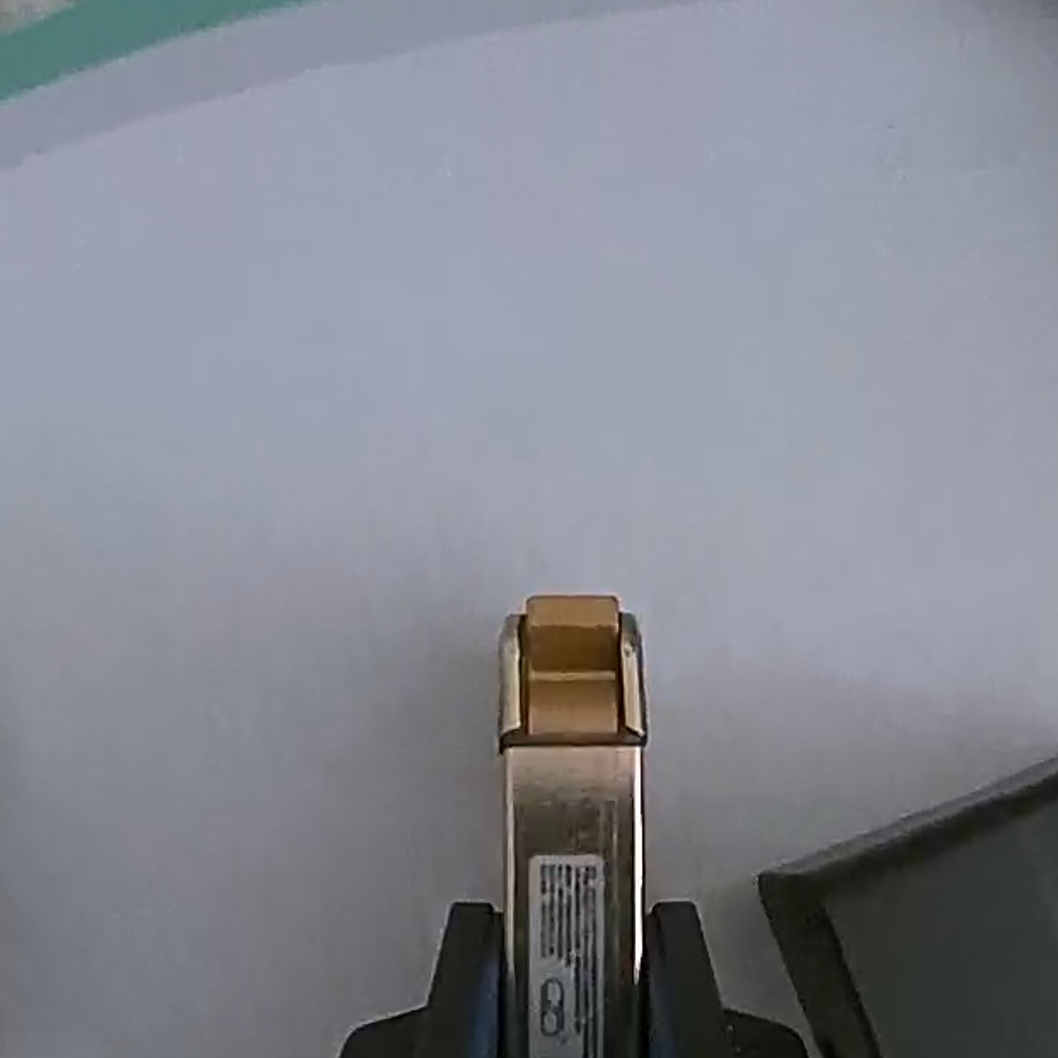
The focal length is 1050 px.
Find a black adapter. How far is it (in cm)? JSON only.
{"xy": [999, 961], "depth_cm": 10.1}
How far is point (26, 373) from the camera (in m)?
0.152
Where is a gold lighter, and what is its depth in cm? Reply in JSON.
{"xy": [573, 653], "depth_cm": 11.8}
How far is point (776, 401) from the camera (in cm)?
14.5
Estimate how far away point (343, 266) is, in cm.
15.2
